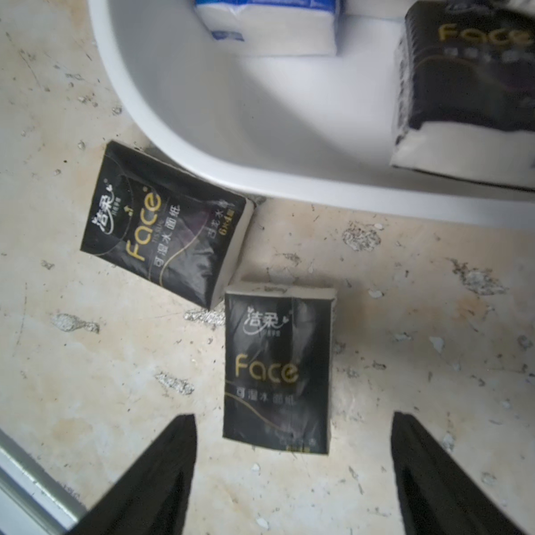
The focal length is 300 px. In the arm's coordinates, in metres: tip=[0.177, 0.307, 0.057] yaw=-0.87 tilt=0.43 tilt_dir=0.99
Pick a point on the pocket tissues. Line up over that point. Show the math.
Pocket tissues: at (278, 370)
Spot straight below the gripper: (289, 396)
Offset right in the image: about -0.004 m
Offset up in the image: about 0.010 m
Image right, in the arm's axes = (cos(yaw), sin(yaw)) = (cos(-0.87), sin(-0.87)) = (0.645, -0.764)
Image up, in the arm's axes = (-sin(yaw), cos(yaw)) = (0.764, 0.645)
Move = offset right * image right + offset up * image up = -0.004 * (0.645, -0.764) + 0.010 * (0.764, 0.645) = (0.005, 0.010) m
New position = tip + move = (0.177, 0.307) + (0.005, 0.010) = (0.182, 0.317) m
Length of the move = sqrt(0.005^2 + 0.010^2) = 0.011 m
Lined up before the move (within 0.02 m)? 0.011 < 0.02, so yes
